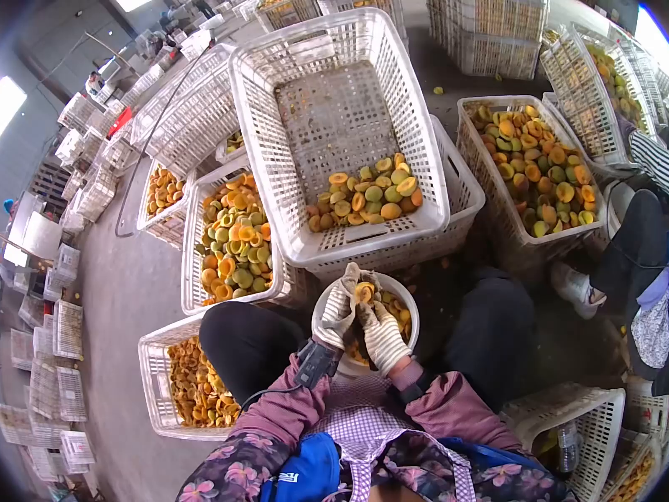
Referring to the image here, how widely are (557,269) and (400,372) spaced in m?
0.669

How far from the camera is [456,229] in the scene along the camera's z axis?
646 mm

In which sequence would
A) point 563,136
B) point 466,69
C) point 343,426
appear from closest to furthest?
point 343,426
point 563,136
point 466,69

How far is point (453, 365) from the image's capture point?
35.2 cm

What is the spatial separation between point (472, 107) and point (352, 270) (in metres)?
0.691

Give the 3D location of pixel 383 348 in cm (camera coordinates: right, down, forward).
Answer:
(7.3, 14.5, 35.7)

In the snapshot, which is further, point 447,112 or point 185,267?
point 447,112

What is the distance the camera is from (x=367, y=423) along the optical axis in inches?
13.04

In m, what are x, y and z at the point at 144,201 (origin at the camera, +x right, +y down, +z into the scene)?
(-0.909, -0.242, 0.965)

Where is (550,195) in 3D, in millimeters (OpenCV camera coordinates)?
(585, -156, 500)

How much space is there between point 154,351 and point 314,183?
835mm

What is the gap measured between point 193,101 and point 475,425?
112.1 cm

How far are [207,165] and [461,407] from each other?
1.212 m

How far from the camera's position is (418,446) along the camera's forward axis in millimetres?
231

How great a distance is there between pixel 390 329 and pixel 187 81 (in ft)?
4.034

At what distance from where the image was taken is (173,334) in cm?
69.3

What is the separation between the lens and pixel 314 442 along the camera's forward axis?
0.270m

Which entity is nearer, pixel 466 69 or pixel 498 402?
pixel 498 402

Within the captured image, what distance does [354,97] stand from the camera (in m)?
0.662

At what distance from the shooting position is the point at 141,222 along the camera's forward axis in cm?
91.7

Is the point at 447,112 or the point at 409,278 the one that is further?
the point at 447,112

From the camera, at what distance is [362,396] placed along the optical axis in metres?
0.388

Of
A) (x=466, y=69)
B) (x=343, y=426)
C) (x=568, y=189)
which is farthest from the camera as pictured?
(x=466, y=69)
